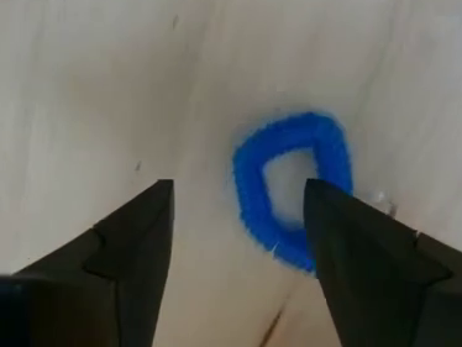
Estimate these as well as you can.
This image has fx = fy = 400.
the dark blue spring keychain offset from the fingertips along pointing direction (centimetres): 1.7
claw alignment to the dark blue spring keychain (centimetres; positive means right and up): 2.5, 1.4
